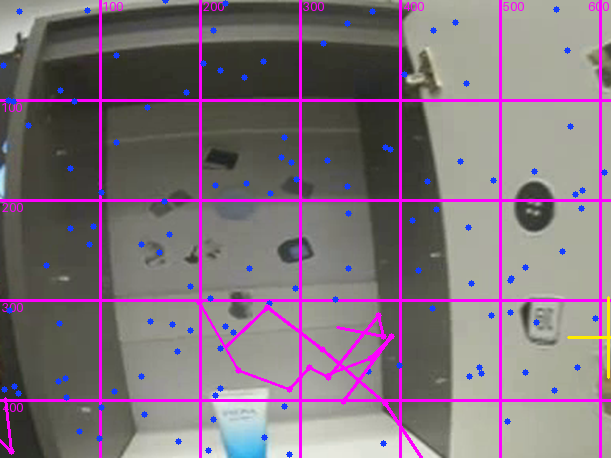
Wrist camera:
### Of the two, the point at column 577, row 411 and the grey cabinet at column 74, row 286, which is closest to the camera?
The point at column 577, row 411 is the nearer one.

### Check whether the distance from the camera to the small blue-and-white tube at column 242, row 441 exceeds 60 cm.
no

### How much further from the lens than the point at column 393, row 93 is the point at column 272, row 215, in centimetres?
Around 10.7 cm deeper.

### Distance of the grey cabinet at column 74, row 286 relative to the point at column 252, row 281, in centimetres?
About 28.6 cm, straight-line.

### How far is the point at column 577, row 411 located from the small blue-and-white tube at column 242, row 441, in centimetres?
Close to 31.2 cm.

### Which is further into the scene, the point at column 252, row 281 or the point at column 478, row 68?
The point at column 252, row 281 is further.

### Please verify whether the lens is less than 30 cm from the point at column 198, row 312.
no

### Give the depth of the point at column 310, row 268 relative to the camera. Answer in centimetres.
I'd estimate 76.1 cm.

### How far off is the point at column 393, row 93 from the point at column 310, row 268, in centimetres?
31.6 cm

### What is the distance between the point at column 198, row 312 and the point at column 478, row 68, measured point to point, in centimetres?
It's about 53.9 cm.

